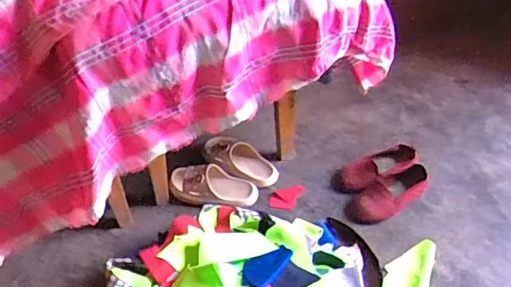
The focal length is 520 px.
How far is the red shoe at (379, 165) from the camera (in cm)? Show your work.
Edges: (332, 188), (414, 148)
Actual span across the view ≈ 23.2 cm
Span in pixels = sqrt((414 - 332)^2 + (188 - 148)^2) = 91 px
Distance = focal length * actual span / span in pixels = 520 * 23.2 / 91 = 132.6 cm
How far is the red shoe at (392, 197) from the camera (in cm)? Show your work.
Edges: (351, 220), (423, 166)
Actual span across the view ≈ 21.9 cm
Span in pixels = sqrt((423 - 351)^2 + (220 - 166)^2) = 90 px
Distance = focal length * actual span / span in pixels = 520 * 21.9 / 90 = 126.5 cm
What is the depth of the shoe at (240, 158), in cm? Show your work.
Edges: (205, 142), (278, 178)
Actual span across the view ≈ 21.1 cm
Span in pixels = sqrt((278 - 205)^2 + (178 - 142)^2) = 81 px
Distance = focal length * actual span / span in pixels = 520 * 21.1 / 81 = 135.5 cm
